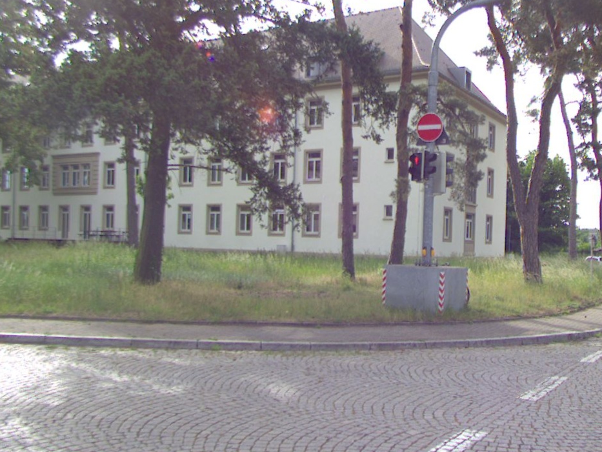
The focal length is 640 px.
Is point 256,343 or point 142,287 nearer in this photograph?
point 256,343

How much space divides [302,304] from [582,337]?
5.47 metres

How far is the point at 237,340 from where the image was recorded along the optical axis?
32.4 ft

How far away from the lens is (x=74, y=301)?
12.6m

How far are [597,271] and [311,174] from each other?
1084 inches

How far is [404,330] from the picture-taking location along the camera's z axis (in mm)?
11296

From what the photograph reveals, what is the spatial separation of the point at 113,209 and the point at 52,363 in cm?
4881

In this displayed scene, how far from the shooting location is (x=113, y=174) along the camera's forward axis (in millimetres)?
55180

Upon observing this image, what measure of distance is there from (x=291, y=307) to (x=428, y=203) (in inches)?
1116

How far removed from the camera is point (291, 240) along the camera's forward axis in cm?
4428

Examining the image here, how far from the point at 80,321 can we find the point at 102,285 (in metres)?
4.10

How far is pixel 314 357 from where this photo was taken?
8710mm

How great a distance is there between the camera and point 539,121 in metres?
19.3

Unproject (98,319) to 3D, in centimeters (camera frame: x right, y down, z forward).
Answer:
(-351, 158, 1163)

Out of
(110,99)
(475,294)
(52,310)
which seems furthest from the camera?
(475,294)

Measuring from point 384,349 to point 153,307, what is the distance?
4667 mm

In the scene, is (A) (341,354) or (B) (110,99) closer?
(A) (341,354)

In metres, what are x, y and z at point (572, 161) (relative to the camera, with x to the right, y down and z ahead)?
(13.27, -3.06, 30.18)

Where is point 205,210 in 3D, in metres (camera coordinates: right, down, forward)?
(-6.97, -1.12, 49.07)

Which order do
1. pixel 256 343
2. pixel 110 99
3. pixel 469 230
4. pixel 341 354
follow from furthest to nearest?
pixel 469 230
pixel 110 99
pixel 256 343
pixel 341 354

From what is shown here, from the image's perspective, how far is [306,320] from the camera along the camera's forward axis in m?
11.7

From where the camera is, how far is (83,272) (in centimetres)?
1737
